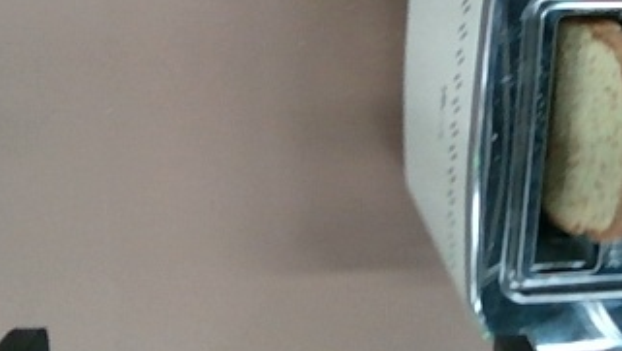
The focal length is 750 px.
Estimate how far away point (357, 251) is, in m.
0.577
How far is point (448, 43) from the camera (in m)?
0.409
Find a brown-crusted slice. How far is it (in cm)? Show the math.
Pixel: (599, 128)
Opposite edges: (597, 243), (618, 23)
Size in pixels = √((618 − 597)² + (243 − 23)²) = 221 px
Physical size ≈ 10.6 cm
Depth = focal length × physical size / size in pixels = 750 × 10.6 / 221 = 36.0 cm
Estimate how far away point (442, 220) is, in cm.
44.3
